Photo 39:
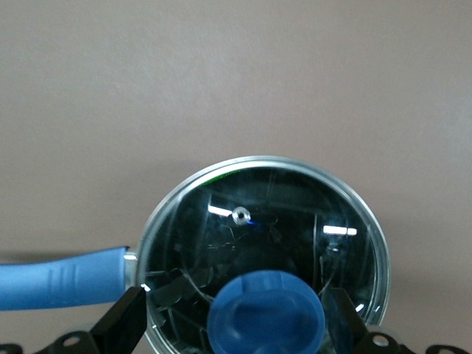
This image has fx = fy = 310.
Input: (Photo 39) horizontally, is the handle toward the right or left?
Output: left
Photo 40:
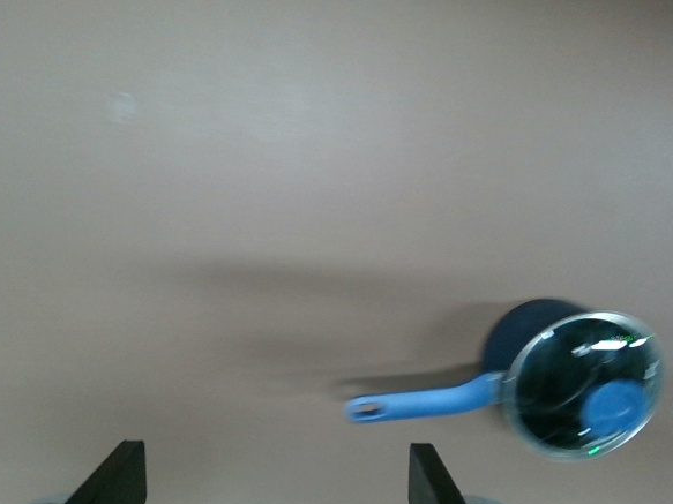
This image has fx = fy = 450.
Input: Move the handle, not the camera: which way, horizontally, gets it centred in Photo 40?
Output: left
